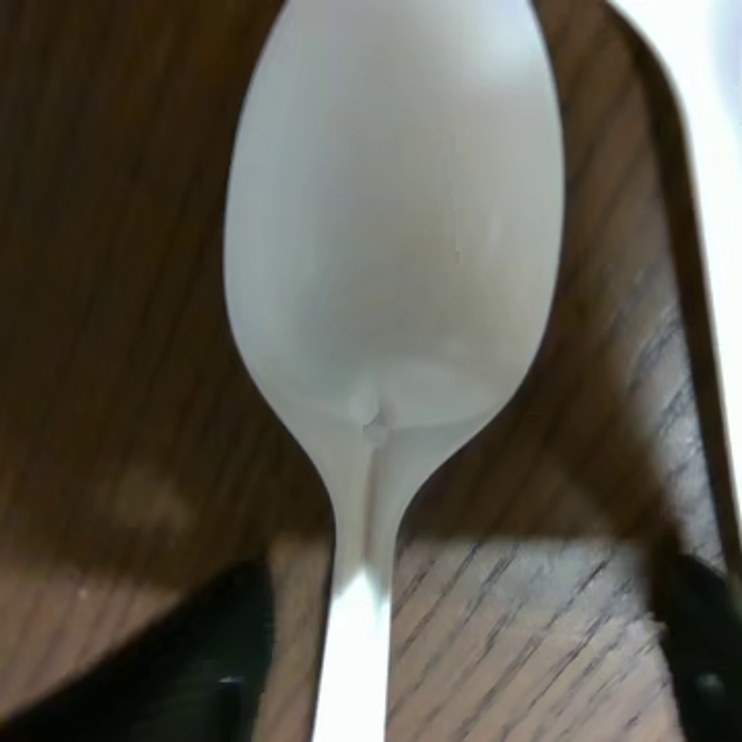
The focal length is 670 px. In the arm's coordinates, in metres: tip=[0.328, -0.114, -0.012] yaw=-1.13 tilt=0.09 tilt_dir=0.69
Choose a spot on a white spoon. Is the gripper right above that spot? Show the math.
White spoon: pixel (701, 34)
Where the gripper would land: (454, 603)
Gap right in the image ≈ 0.025 m
Gap up in the image ≈ 0.073 m
Image right, in the arm's axes = (cos(yaw), sin(yaw)) = (cos(-1.13), sin(-1.13)) = (0.427, -0.904)
Image up, in the arm's axes = (-sin(yaw), cos(yaw)) = (0.904, 0.427)
Move = gap right × image right + gap up × image up = 0.025 × (0.427, -0.904) + 0.073 × (0.904, 0.427) = (0.077, 0.009) m
New position = tip + move = (0.328, -0.114) + (0.077, 0.009) = (0.405, -0.105) m
Distance to move = √(0.077² + 0.009²) = 0.078 m
Lined up (within 0.02 m)? 0.078 ≥ 0.02, so no
